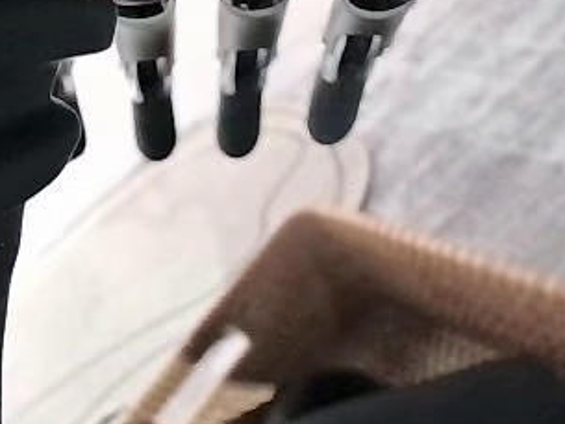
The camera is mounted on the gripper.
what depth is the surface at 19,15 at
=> 6.5 centimeters.
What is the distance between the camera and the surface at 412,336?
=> 40.3 centimeters.
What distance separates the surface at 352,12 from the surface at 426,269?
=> 21.7 centimeters.
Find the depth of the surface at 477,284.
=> 33.2 centimeters.
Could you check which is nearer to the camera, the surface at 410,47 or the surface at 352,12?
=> The surface at 352,12.
